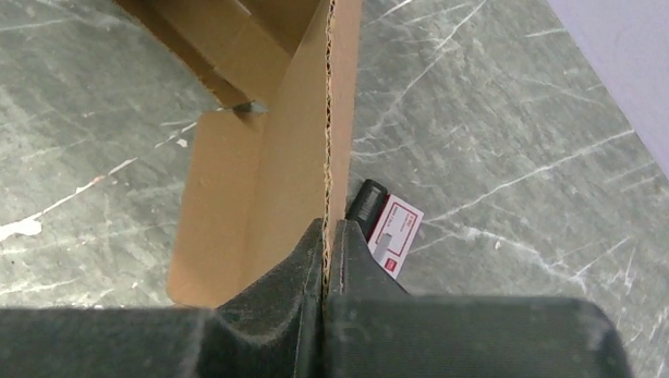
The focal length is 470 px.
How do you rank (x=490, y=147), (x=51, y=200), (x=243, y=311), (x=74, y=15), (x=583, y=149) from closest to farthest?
1. (x=243, y=311)
2. (x=51, y=200)
3. (x=74, y=15)
4. (x=490, y=147)
5. (x=583, y=149)

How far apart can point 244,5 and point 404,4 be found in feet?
0.560

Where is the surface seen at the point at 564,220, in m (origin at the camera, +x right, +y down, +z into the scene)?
(0.251, 0.034, 0.504)

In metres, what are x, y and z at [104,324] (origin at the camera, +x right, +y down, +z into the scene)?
(-0.016, 0.009, 0.034)

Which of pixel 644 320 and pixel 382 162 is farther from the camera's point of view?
pixel 644 320

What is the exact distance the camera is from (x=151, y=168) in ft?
1.277

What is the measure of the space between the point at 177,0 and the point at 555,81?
0.415 m

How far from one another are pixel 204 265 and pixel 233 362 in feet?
1.184

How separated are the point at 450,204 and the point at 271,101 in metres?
0.199

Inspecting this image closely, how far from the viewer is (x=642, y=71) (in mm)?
516

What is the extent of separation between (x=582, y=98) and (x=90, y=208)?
52.4cm

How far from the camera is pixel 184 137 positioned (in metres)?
0.401

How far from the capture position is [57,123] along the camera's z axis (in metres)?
0.375

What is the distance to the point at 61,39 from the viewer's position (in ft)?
1.266

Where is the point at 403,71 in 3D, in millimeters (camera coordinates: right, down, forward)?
(71, -120, 475)

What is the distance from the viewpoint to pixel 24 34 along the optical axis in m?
0.379

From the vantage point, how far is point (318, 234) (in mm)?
127

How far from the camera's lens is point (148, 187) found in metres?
0.386

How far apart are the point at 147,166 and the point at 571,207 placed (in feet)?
1.416

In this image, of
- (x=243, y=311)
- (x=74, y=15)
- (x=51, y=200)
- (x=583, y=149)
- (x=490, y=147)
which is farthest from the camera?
(x=583, y=149)

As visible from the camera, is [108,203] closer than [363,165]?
Yes

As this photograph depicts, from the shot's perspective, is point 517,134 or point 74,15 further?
point 517,134

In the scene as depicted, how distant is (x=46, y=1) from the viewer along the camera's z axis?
38.7 centimetres
